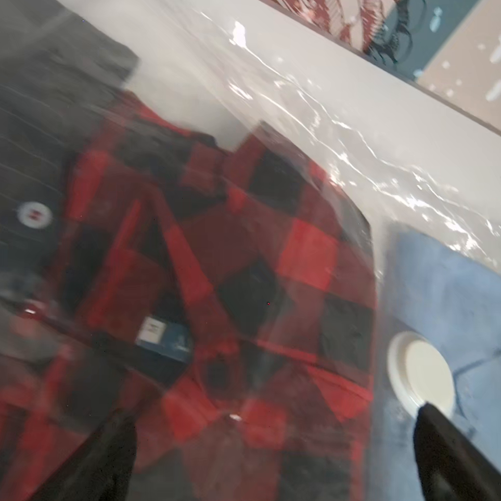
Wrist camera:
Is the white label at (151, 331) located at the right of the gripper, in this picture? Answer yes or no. No.
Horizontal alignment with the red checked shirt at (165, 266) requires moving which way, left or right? Left.
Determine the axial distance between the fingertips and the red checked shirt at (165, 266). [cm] About 9.7 cm.
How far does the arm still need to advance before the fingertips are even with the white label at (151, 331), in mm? About 70 mm.
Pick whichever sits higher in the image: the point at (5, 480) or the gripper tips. The gripper tips.
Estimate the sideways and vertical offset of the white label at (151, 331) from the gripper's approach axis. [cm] 6.0 cm left; 3.6 cm down.
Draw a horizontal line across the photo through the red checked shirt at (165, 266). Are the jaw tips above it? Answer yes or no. No.
